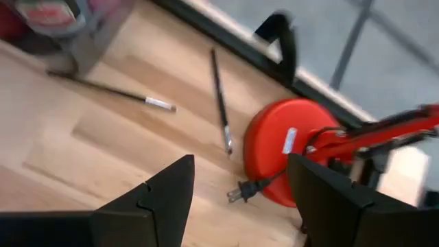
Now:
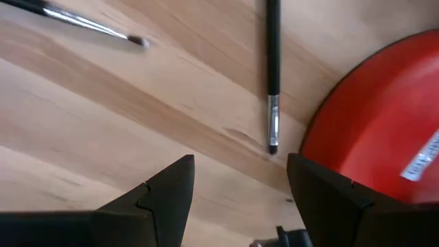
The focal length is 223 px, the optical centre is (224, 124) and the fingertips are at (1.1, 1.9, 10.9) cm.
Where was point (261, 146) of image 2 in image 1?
[225, 151]
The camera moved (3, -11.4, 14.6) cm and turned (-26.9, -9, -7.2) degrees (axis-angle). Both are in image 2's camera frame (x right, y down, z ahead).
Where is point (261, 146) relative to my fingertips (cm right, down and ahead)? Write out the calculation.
Same point in image 1: (225, 151)
Lens distortion: small
Corrected for the turn = (225, 151) rotated by (26.9, 9, 7.2) degrees = (265, 45)
Shift in y = 45 - 146 = -101 px
Pixels from centre = 45 - 124 = -79 px
Depth = (focal length · move down - pixels from centre · move ahead) / shift = (223 · (-11.4) - (-79) · 14.6) / (-101) = (-2542.2 - (-1153.4)) / (-101) = -1388.8 / (-101) = 13.8 cm
Right of the camera = (x - centre x) · depth / focal length = (261 - 224) · 13.8 / 223 = 2.3 cm
Down from the camera = (y - centre y) · depth / focal length = (146 - 124) · 13.8 / 223 = 1.4 cm
From the fingertips = (right, down, depth) - fingertips = (2.3, 1.4, 13.8) - (1.1, 1.9, 10.9) = (1.2, -0.5, 2.9) cm
Would the fingertips close on that exact spot? no
